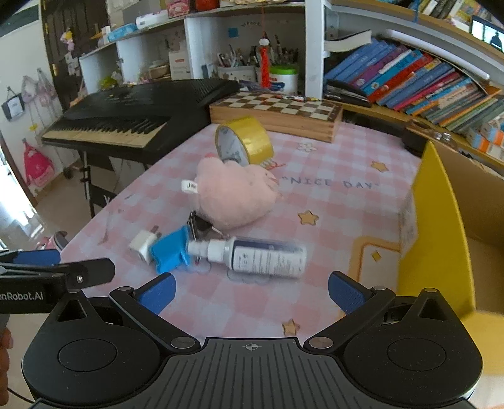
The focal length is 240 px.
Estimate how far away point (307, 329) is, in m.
0.19
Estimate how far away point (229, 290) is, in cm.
22.7
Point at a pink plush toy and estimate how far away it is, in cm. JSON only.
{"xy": [233, 195], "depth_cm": 24.5}
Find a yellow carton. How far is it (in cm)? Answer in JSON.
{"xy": [452, 220], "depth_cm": 12.9}
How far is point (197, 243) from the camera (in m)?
0.23
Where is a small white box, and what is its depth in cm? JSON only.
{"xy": [179, 58], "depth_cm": 68.7}
